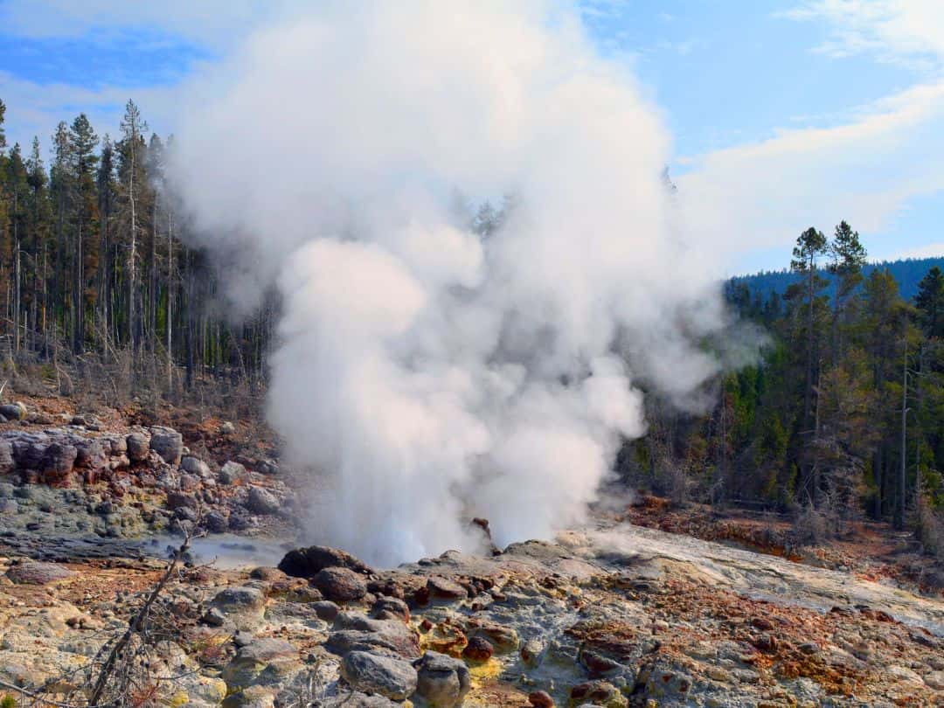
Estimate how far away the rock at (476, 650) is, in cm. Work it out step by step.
Edge pixels: (462, 651), (494, 651)
True size ≈ 38.0 cm
Apparent size = 494 − 462 = 32 px
Focal length ≈ 790 px
Depth = focal length × true size / apparent size = 790 × 38.0 / 32 = 938.1 cm
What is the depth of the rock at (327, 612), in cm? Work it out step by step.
Edge pixels: (311, 607), (339, 607)
True size ≈ 35.5 cm
Apparent size = 339 − 311 = 28 px
Depth = focal length × true size / apparent size = 790 × 35.5 / 28 = 1001.6 cm
